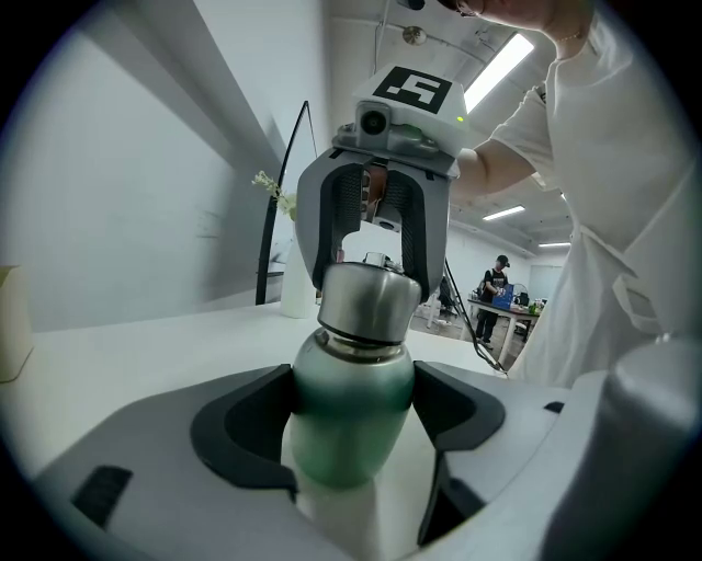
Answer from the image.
Operator: Pick the farther one: the point at column 250, row 243 or the green bottle at pixel column 349, row 384.
Robot: the point at column 250, row 243
Operator: How far into the scene is the point at column 403, row 298, counting from the camera? A rough figure will do.
Robot: 8 centimeters
Operator: As seen in the photo, which lies farther from the camera: the point at column 296, row 182 or the point at column 442, row 176?
Robot: the point at column 296, row 182
Operator: I'm wondering how far the point at column 403, row 298 is from the green bottle at pixel column 349, row 384. A rough figure will do.
Robot: 5 centimeters
Operator: what depth is the point at column 361, row 411 at
A rough figure will do.
Robot: 7 centimeters
Operator: Let me know the depth of the point at column 364, row 196. A rough figure will do.
Robot: 14 centimeters
